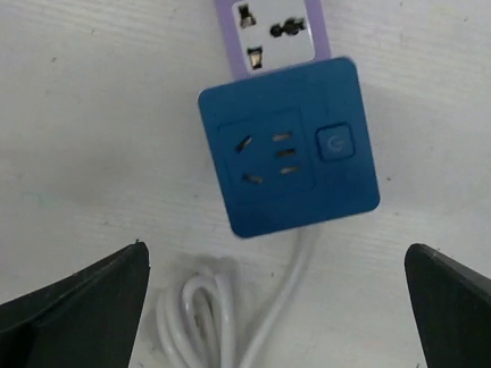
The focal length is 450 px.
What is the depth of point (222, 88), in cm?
19.9
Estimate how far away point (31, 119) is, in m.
0.252
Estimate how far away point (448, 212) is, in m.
0.263
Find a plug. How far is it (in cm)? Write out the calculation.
Location: (288, 136)
Opposite edges: (215, 165), (367, 131)
Apparent size = sqrt((367 - 215)^2 + (165 - 131)^2) = 156 px
True size ≈ 7.1 cm
Depth = focal length * true size / apparent size = 450 * 7.1 / 156 = 20.5 cm
